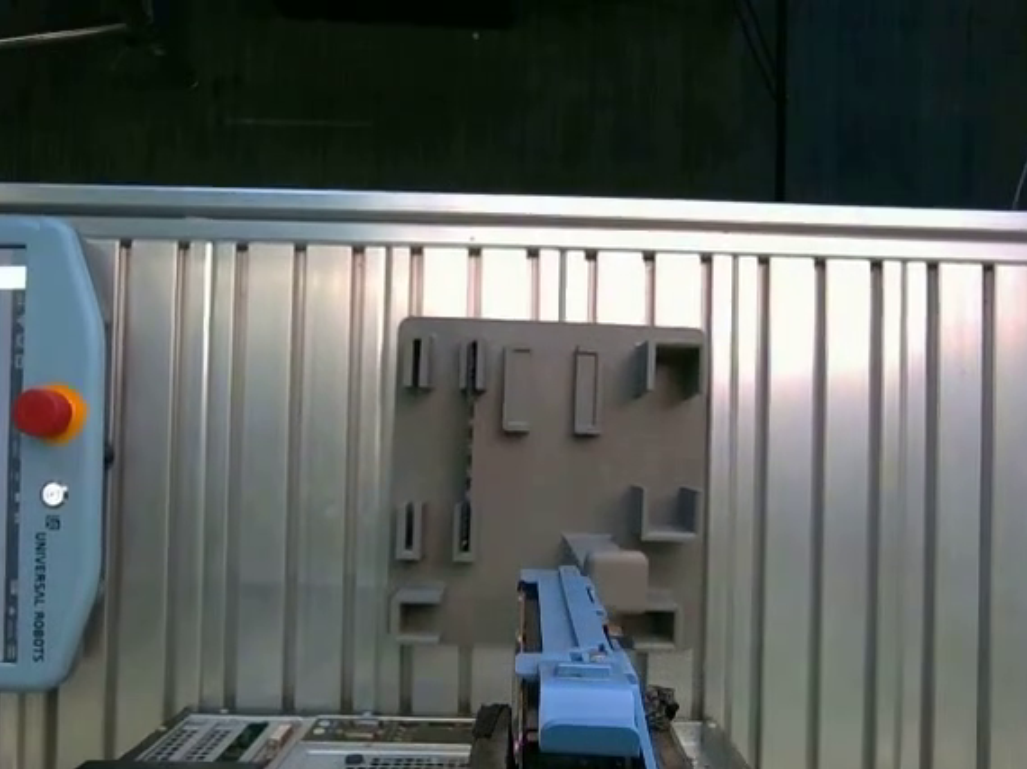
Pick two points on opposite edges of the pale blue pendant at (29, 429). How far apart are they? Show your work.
Real span ≈ 29.1 cm
Edges: (29, 217), (29, 690)
Span in the image = 690 - 217 = 473 px
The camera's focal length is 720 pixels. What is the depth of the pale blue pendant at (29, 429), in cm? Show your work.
Depth = focal length * real span / span in the image = 720 * 29.1 / 473 = 44.3 cm
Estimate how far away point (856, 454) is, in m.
0.490
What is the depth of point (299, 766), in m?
0.392
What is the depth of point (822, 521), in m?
0.489
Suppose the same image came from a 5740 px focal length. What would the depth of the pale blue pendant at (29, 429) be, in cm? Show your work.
Depth = focal length * real span / span in the image = 5740 * 29.1 / 473 = 353.1 cm
